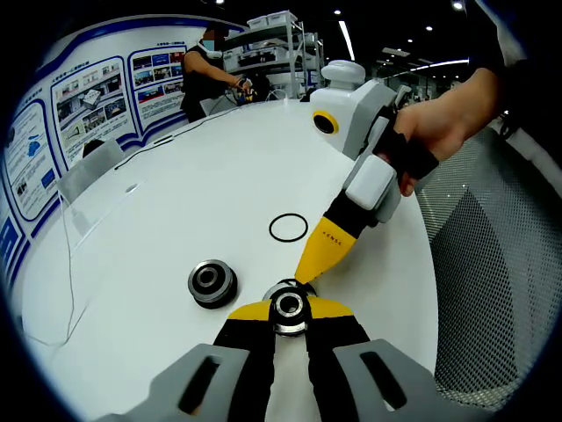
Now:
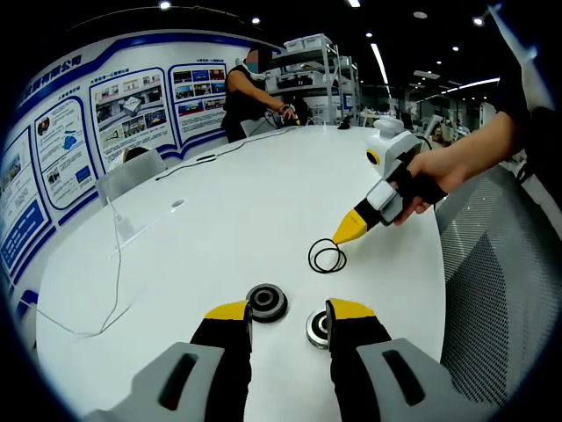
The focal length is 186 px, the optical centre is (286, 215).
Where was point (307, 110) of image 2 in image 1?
[270, 86]
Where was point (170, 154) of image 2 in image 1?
[131, 143]
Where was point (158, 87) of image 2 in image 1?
[117, 76]
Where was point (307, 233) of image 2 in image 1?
[262, 200]
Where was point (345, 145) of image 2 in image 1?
[307, 117]
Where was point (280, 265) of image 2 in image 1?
[230, 238]
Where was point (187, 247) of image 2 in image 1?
[136, 231]
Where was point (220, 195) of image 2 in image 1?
[173, 173]
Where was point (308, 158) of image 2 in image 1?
[267, 128]
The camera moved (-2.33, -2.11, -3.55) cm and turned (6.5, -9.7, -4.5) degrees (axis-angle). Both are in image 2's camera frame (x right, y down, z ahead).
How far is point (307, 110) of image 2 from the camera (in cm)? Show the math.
Same point in image 1: (270, 86)
Lens distortion: too large to triangulate
Depth ≈ 222.5 cm
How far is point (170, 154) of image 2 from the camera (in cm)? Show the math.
Same point in image 1: (131, 143)
Lens distortion: too large to triangulate
Depth ≈ 183.0 cm
